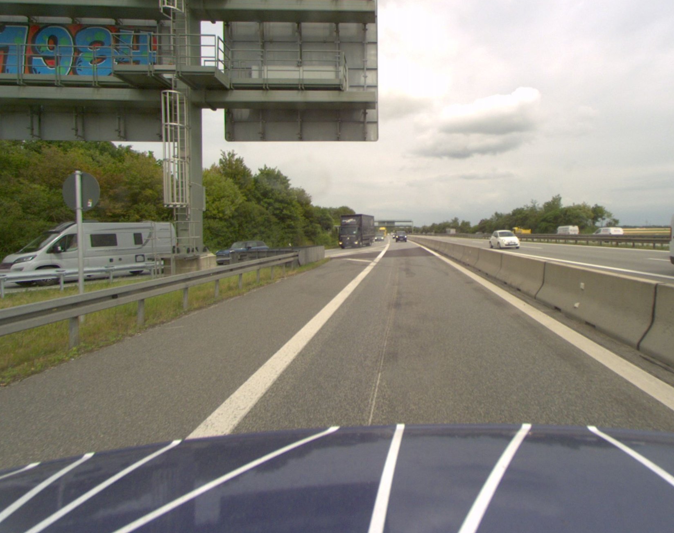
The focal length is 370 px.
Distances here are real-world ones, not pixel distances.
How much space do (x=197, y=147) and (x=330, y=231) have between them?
43.1m

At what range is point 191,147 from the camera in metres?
13.6

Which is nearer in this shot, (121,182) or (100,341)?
(100,341)

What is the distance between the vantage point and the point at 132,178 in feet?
95.2

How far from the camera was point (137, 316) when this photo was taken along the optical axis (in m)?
7.38

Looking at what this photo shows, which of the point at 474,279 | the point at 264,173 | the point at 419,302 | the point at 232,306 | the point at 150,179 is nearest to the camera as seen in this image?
the point at 419,302

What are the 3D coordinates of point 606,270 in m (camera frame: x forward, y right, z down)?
(12.40, 10.01, 0.21)

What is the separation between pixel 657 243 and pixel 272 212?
116 feet

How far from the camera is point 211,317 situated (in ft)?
27.5

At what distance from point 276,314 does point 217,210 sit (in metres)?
28.0

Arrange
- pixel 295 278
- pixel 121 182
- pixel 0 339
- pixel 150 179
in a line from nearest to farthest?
pixel 0 339 → pixel 295 278 → pixel 121 182 → pixel 150 179

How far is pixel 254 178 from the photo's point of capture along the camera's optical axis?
41655 mm

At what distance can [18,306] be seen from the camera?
11742 millimetres

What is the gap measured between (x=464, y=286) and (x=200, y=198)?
9.79m

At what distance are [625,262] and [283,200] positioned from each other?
33319 mm

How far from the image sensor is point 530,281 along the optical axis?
8.14 m

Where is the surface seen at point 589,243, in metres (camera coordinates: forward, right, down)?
(30.56, 23.03, -2.01)

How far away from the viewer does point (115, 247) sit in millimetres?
17874

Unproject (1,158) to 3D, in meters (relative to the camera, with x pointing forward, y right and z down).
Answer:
(25.82, -19.74, -6.60)

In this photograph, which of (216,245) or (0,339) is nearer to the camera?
(0,339)

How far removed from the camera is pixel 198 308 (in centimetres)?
946

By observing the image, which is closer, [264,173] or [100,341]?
[100,341]

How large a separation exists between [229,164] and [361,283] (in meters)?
30.2
